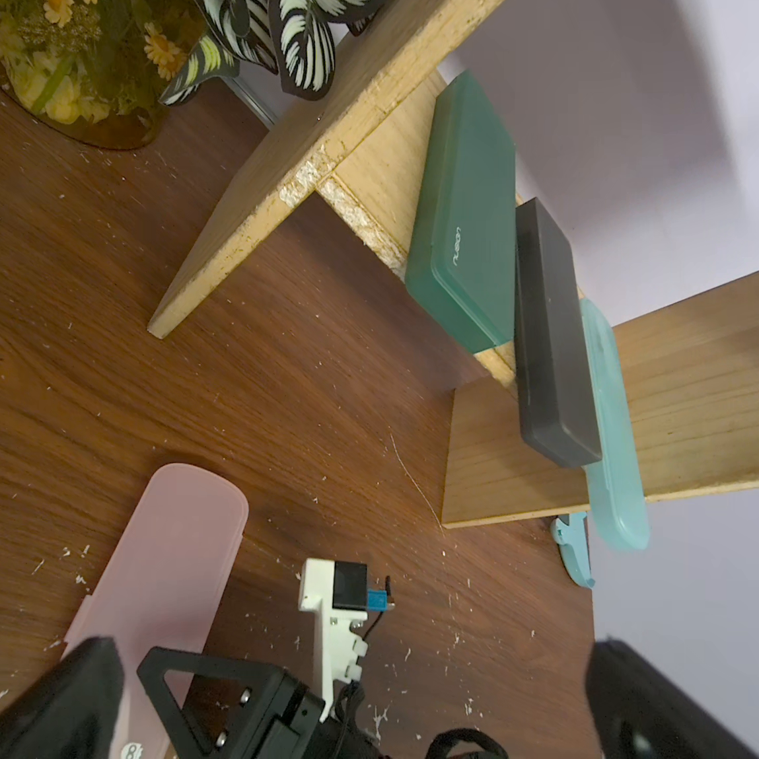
1. In standard image coordinates, is the x value of the pink case located at (153, 600) less than half the image width?
Yes.
2. Right or left: which direction should I push the pink case located at (153, 600) to close its gap with the photo's centre line?
Right.
